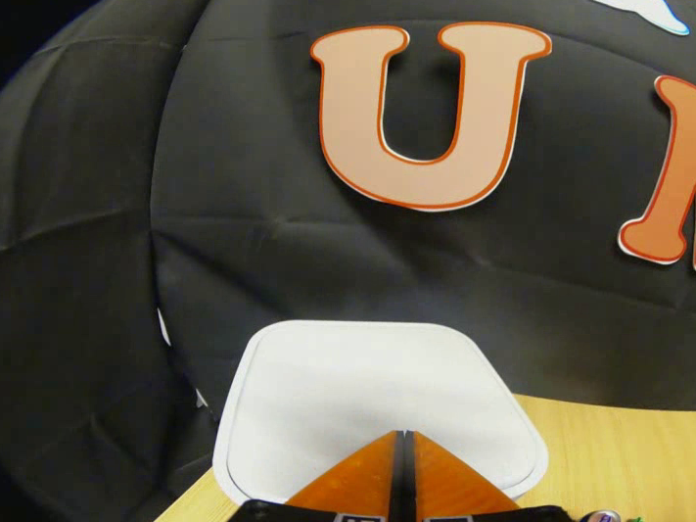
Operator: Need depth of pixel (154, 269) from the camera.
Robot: 593 mm
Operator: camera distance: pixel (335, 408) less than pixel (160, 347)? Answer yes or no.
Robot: Yes
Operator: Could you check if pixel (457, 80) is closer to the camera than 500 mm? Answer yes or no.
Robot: Yes
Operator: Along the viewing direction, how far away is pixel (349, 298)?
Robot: 564 mm
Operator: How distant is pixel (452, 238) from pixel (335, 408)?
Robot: 321 mm
